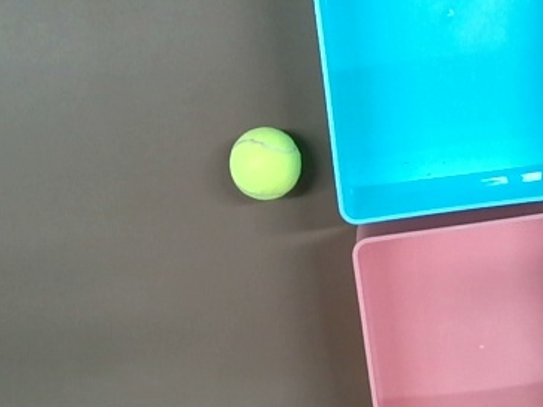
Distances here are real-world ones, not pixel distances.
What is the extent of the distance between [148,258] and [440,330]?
315 millimetres

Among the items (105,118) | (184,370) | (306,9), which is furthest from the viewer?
(184,370)

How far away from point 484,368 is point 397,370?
0.304 feet

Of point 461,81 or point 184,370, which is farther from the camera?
point 184,370

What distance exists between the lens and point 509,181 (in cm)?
52.7

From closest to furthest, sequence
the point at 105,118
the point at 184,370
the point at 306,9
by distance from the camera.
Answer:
the point at 306,9 < the point at 105,118 < the point at 184,370

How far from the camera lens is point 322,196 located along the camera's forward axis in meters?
0.576

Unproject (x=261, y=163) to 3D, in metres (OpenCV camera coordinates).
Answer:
(-0.008, -0.035, 0.513)

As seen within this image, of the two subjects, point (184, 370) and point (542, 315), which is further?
point (184, 370)

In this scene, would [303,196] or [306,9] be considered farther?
[303,196]

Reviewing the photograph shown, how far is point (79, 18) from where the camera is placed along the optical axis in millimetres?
559

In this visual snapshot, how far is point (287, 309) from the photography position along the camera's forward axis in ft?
1.980

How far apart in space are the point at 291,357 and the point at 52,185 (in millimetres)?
304

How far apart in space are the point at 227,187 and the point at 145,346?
19.9 centimetres

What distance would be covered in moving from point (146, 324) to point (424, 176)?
0.328 metres

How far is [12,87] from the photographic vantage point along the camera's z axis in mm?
577

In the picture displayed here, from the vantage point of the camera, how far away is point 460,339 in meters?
0.598

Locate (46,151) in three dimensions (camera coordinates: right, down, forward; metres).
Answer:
(-0.223, -0.052, 0.588)

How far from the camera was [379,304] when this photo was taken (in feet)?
1.956

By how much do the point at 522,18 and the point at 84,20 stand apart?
41.1 cm

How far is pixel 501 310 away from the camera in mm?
587

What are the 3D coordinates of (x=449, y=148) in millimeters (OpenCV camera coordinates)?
(174, -54, 558)

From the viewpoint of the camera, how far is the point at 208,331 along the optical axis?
0.616 m
